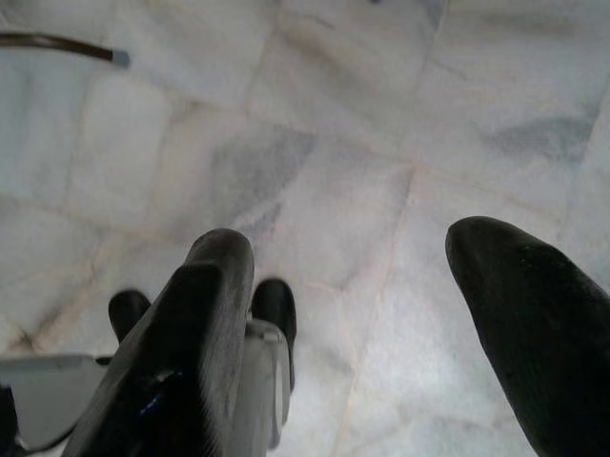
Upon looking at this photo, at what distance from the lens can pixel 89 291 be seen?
25.47 inches

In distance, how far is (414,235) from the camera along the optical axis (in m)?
0.660

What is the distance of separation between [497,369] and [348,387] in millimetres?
611

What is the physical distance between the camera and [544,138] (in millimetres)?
683

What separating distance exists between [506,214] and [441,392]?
0.324 m

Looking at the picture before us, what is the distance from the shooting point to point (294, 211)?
0.662 metres

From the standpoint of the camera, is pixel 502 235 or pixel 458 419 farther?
pixel 458 419

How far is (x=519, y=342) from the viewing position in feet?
0.229

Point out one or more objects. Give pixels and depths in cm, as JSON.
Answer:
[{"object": "pale tiled floor", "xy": [343, 144], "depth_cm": 67.3}]

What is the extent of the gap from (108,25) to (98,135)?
0.668 feet

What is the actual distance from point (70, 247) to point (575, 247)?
873 mm

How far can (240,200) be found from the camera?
66.3 cm

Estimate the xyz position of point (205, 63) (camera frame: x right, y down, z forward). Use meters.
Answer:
(-0.180, -0.283, 0.683)

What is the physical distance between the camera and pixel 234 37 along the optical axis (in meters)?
0.688

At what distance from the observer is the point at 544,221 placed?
67.0 cm

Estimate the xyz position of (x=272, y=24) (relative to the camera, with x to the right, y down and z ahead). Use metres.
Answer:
(-0.062, -0.357, 0.691)

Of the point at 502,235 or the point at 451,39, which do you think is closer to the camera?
the point at 502,235
